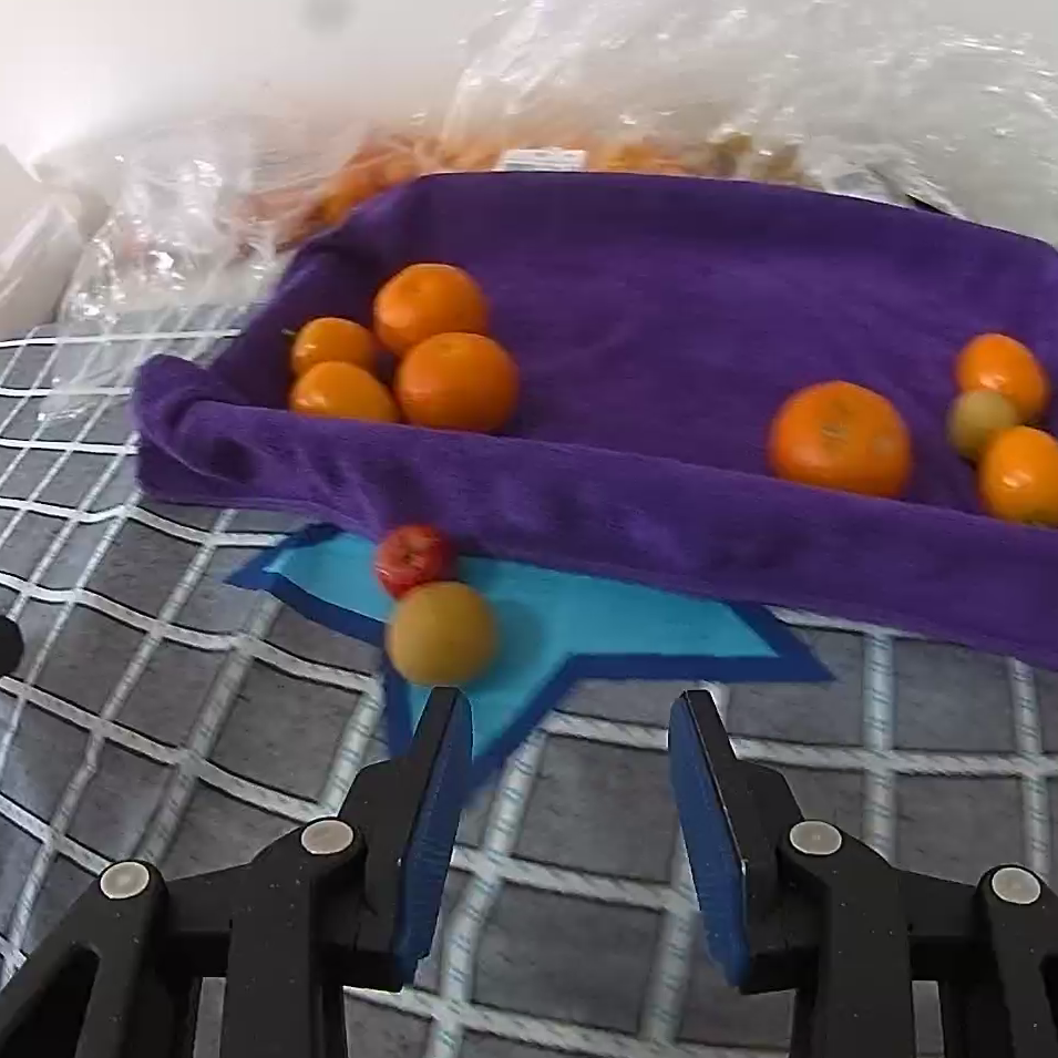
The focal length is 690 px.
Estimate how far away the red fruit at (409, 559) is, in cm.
19.2
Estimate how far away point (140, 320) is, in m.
0.313
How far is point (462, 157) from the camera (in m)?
0.363
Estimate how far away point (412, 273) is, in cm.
23.7
